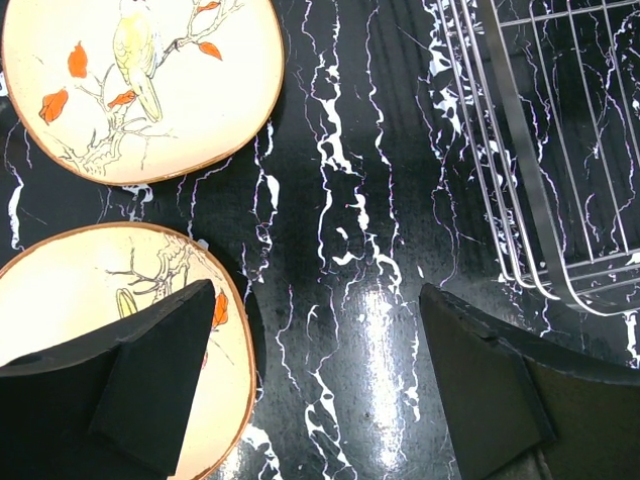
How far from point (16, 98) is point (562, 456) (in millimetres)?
364

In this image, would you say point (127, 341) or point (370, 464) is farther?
point (370, 464)

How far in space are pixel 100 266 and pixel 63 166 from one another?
0.246 feet

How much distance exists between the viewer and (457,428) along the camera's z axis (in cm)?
11.3

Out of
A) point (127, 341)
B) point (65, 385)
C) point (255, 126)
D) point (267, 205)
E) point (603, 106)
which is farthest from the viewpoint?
point (603, 106)

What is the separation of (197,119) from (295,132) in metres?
0.076

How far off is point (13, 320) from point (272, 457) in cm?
21.1

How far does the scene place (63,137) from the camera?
28.6cm

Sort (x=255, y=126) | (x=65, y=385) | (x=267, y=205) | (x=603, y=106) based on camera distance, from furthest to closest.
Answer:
(x=603, y=106) > (x=267, y=205) > (x=255, y=126) > (x=65, y=385)

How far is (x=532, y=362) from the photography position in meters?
0.077

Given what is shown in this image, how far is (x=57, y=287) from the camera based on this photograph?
0.926 ft

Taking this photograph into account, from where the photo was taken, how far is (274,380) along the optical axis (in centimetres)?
30.1

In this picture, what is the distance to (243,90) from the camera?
0.981ft

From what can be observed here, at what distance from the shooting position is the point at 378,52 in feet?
1.065

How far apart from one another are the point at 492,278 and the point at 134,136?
11.82 inches

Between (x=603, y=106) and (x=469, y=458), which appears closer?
(x=469, y=458)

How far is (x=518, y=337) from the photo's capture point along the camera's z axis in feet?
0.311

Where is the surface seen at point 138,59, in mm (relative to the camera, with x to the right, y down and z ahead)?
(-140, -140, 304)

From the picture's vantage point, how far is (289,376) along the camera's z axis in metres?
0.302

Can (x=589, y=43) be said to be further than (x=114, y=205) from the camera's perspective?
Yes

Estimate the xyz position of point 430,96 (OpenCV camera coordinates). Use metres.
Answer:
(0.091, -0.118, 0.324)

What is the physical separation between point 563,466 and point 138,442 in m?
0.088

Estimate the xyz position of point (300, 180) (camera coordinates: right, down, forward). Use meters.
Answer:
(-0.016, -0.047, 0.314)
